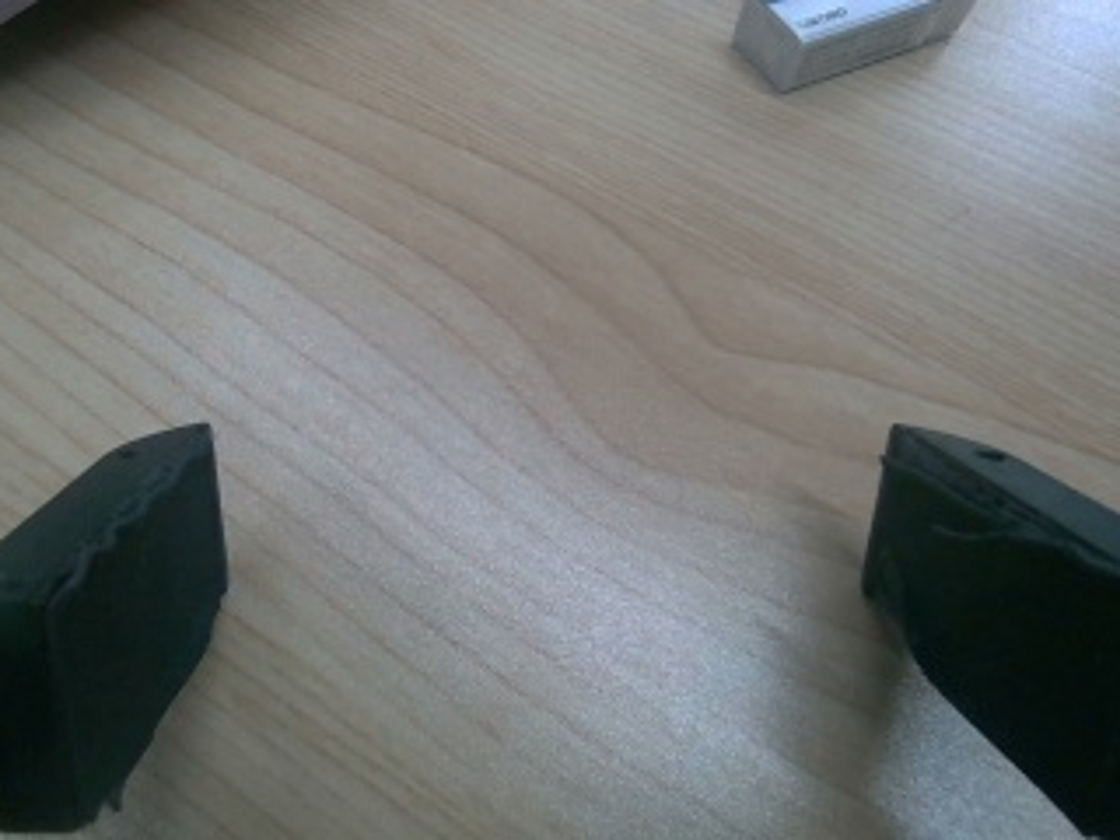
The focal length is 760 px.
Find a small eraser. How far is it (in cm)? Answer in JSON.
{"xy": [806, 40], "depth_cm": 13.4}
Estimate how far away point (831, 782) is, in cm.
8.8
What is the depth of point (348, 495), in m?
0.11
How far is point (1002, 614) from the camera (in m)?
0.07
